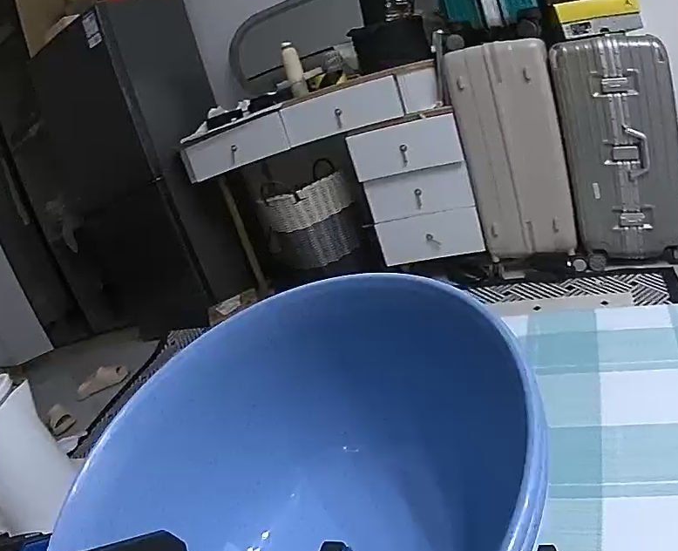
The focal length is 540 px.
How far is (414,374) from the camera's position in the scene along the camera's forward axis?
0.187m

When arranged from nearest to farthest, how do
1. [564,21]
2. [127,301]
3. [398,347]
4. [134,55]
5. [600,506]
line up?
[398,347], [600,506], [564,21], [134,55], [127,301]

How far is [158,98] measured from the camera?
88.70 inches

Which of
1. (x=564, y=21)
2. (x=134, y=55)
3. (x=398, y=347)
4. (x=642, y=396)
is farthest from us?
(x=134, y=55)

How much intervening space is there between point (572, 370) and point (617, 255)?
4.737 ft

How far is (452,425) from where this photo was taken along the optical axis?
0.169 meters

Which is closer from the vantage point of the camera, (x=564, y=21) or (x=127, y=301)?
(x=564, y=21)

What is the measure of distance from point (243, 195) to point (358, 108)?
77.1 cm

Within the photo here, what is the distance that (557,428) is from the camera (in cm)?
41.4

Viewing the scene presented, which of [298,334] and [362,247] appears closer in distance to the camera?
[298,334]

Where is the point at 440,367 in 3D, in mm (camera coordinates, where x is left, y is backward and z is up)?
(-34, -177, -31)

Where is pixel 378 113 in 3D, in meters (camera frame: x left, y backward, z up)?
(-0.119, -1.855, 0.584)

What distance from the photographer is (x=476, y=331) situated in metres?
0.160

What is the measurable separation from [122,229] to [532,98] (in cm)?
185.8

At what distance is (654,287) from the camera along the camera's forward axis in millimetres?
1531

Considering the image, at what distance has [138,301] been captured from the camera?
8.607 feet

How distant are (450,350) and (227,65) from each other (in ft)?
8.774

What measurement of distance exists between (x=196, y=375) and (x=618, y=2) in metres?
1.910

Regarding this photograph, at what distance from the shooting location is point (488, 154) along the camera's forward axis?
1.760 m

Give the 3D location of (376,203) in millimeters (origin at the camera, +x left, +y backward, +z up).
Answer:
(-132, -2008, 273)

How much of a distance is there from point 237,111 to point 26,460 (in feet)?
5.888

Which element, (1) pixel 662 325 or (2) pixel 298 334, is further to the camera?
(1) pixel 662 325

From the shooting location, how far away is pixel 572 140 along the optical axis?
5.334ft
